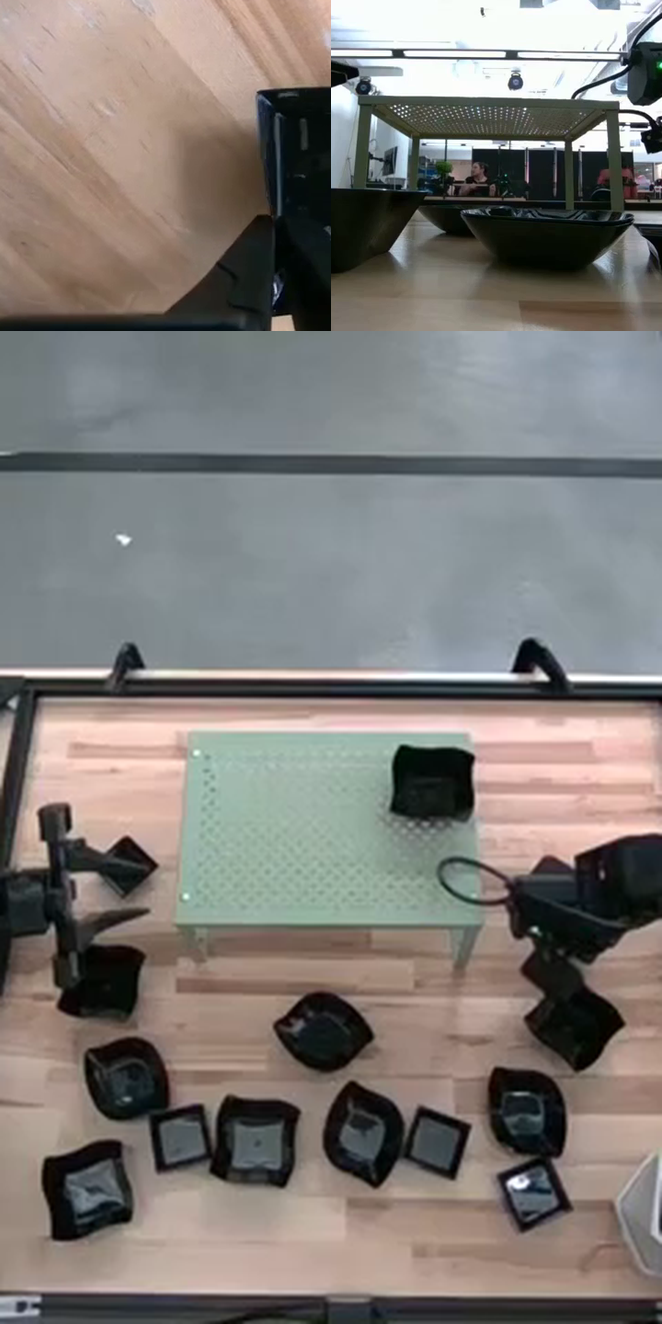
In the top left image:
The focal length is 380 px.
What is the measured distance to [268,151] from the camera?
4.05 inches

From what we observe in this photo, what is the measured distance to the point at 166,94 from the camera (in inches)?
4.13

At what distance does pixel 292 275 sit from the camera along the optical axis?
82mm

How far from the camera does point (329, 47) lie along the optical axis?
99 millimetres

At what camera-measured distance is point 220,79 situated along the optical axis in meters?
0.103

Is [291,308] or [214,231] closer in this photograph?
[291,308]

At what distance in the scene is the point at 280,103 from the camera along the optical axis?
99mm

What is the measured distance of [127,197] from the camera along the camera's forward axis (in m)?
0.113

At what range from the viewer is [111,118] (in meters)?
0.107

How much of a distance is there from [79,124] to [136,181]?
0.021 metres

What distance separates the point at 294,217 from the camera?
99 mm

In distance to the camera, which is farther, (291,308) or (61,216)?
(61,216)

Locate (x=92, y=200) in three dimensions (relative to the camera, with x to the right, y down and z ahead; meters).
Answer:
(-0.020, 0.010, 0.114)

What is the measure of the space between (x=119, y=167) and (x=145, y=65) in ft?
0.095

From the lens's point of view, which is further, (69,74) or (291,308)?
(69,74)

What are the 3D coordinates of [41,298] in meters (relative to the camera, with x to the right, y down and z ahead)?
(-0.036, 0.040, 0.123)

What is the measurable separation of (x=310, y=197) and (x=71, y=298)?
7.8cm

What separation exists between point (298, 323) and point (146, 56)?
0.075 meters

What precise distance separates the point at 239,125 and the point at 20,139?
59mm

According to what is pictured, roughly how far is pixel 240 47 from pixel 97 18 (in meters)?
0.037

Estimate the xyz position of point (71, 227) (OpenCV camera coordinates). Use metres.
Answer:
(-0.026, 0.018, 0.116)
